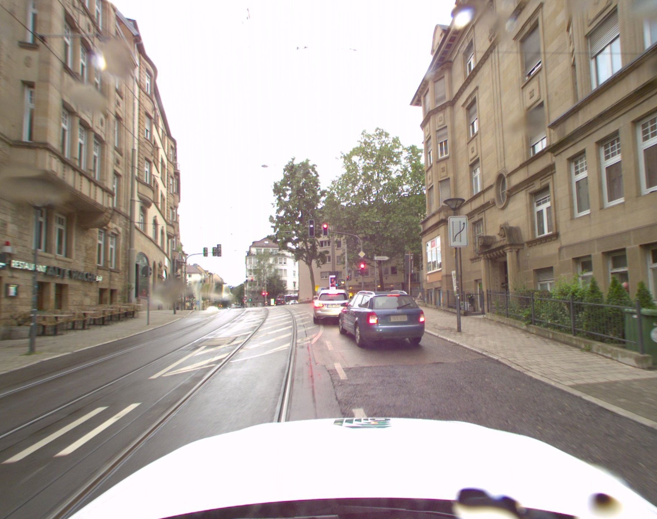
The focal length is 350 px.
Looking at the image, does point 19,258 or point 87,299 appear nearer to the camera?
point 19,258

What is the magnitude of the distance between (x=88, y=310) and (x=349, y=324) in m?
12.8

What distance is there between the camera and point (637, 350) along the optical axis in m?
5.89

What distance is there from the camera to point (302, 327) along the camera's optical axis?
13473mm

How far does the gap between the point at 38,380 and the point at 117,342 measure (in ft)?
18.5

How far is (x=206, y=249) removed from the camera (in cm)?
3731

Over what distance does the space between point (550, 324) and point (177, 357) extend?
989 cm

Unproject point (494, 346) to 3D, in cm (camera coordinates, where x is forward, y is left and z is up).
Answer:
(810, -410, -211)

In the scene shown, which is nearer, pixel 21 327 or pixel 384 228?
pixel 21 327

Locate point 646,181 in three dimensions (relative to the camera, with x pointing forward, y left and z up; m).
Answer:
(8.28, -8.04, 1.93)

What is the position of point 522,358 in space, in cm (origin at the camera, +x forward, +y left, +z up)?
(670, -400, -200)

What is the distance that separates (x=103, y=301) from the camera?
1997 centimetres

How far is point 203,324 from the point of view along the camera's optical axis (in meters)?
17.1

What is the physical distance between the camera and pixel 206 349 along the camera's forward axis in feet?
31.4

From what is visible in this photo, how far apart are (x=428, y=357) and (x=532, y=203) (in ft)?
33.0

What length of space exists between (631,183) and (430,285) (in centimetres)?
1491

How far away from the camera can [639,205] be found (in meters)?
8.21

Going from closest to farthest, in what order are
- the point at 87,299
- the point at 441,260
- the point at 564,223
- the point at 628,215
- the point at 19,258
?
the point at 628,215 < the point at 564,223 < the point at 19,258 < the point at 87,299 < the point at 441,260

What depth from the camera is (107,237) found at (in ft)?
67.4

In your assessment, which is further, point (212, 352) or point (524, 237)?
point (524, 237)

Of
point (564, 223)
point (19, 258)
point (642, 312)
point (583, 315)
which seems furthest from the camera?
point (19, 258)

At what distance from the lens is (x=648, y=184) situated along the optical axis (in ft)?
28.3

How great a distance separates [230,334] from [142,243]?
17.8 metres
